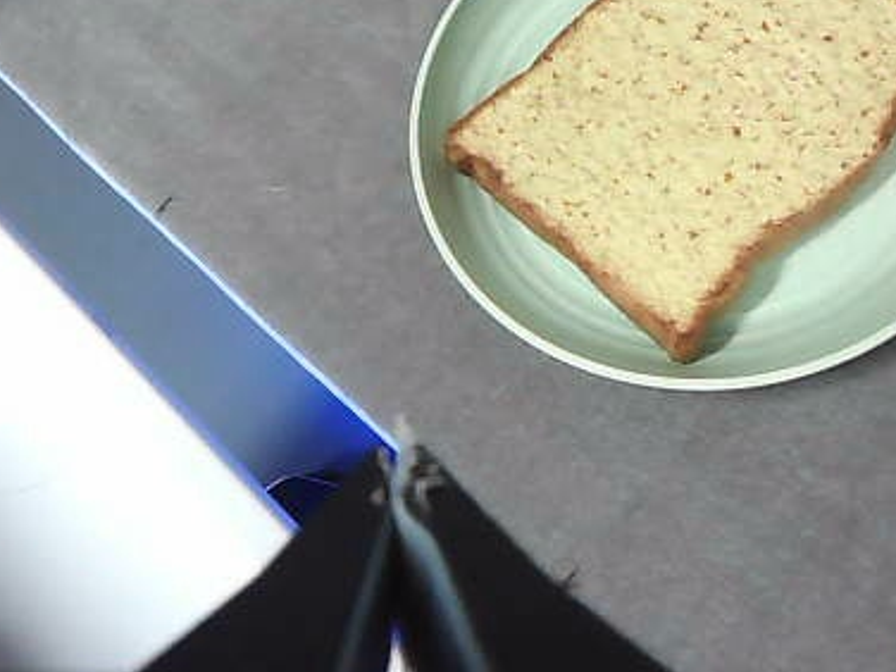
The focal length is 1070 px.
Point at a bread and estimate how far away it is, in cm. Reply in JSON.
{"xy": [711, 106], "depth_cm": 36.1}
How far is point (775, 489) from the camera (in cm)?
33.6
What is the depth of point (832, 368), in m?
0.343
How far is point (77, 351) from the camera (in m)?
0.426
